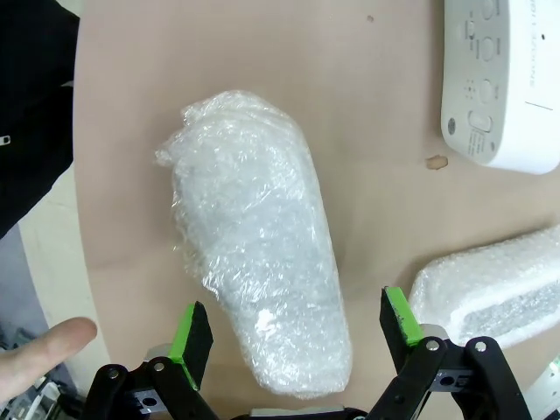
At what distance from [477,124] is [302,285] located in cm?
11.4

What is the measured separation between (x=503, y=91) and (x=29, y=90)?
383mm

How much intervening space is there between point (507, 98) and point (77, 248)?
61.52 inches

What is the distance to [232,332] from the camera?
0.811 ft

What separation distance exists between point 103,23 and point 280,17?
0.108 m

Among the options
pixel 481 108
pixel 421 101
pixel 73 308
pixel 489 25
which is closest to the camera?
pixel 489 25

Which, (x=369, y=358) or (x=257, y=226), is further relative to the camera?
(x=369, y=358)

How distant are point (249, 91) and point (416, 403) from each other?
165mm

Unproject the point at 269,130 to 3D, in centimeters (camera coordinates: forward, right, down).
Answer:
(11.0, -0.3, -2.9)

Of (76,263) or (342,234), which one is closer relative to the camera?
(342,234)

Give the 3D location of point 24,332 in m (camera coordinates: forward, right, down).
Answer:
(1.622, -1.828, 0.858)

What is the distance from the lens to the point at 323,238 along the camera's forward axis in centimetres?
12.5

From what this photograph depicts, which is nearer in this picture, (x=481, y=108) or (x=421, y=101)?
(x=481, y=108)

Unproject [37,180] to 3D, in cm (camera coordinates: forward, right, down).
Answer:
(30.2, -29.1, -3.9)

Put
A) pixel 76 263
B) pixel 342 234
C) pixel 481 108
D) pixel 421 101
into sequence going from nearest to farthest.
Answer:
pixel 481 108
pixel 421 101
pixel 342 234
pixel 76 263

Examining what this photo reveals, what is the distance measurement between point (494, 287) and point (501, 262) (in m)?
0.025

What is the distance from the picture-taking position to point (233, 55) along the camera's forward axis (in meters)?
0.161

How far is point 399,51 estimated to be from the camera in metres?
0.158

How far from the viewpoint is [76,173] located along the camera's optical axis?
0.189 metres

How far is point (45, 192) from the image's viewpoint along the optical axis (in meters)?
0.335

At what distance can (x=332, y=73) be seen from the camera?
0.165 metres

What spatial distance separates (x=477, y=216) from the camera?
20.1 cm

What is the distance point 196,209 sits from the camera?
11.5 centimetres
